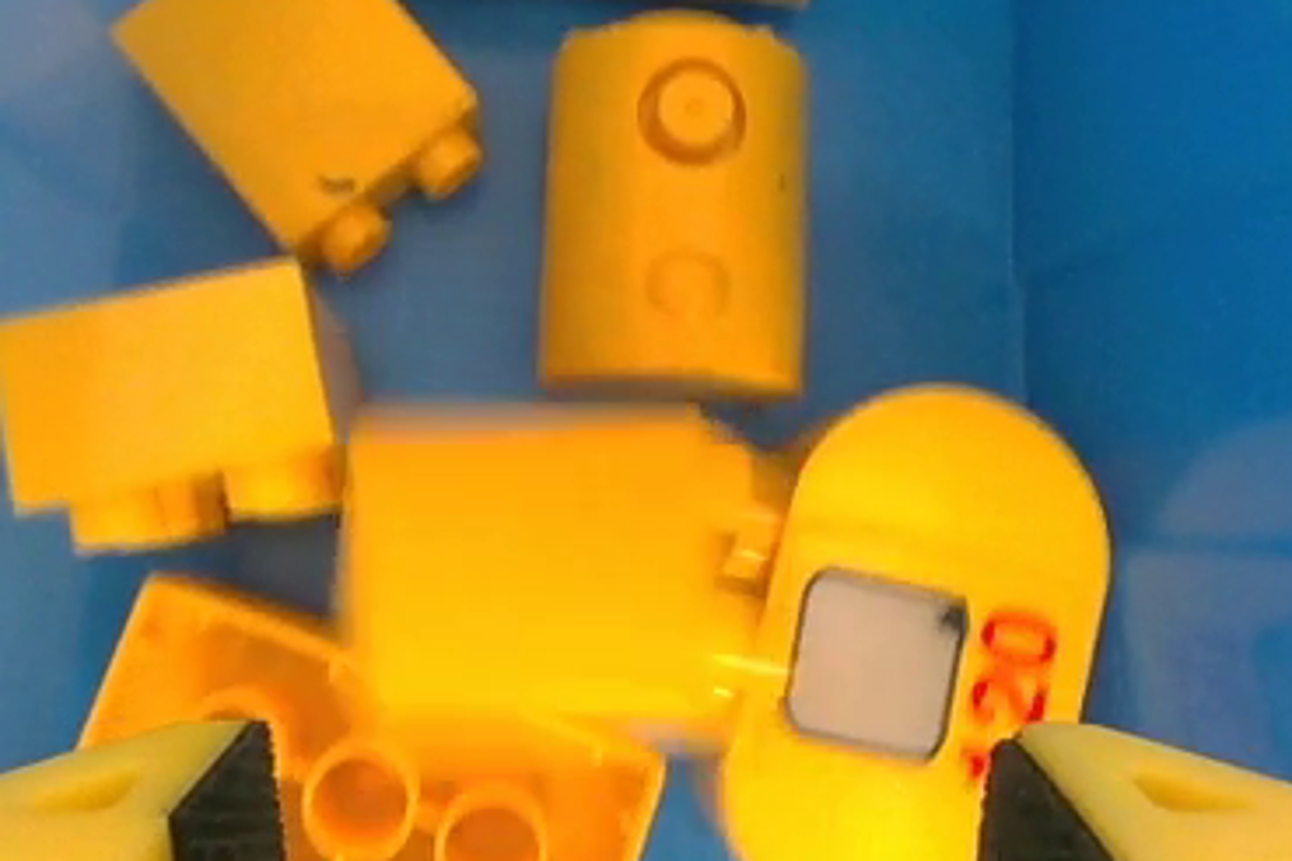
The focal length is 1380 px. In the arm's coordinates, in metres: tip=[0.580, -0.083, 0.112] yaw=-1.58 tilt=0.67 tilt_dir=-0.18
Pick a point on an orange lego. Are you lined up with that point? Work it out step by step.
Orange lego: pixel (176, 414)
Where the gripper would land if lowered vertically: (576, 720)
Offset right in the picture ≈ -0.041 m
Offset up in the picture ≈ 0.031 m
Picture right, in the arm's axes = (cos(yaw), sin(yaw)) = (cos(-1.58), sin(-1.58)) = (-0.009, -1.000)
Picture up, in the arm's axes = (-sin(yaw), cos(yaw)) = (1.000, -0.009)
Move = offset right * picture right + offset up * picture up = -0.041 * (-0.009, -1.000) + 0.031 * (1.000, -0.009) = (0.031, 0.041) m
New position = tip + move = (0.580, -0.083) + (0.031, 0.041) = (0.611, -0.042) m
Distance to move = sqrt(0.031^2 + 0.041^2) = 0.051 m
Lined up (within 0.02 m)? 0.051 >= 0.02, so no
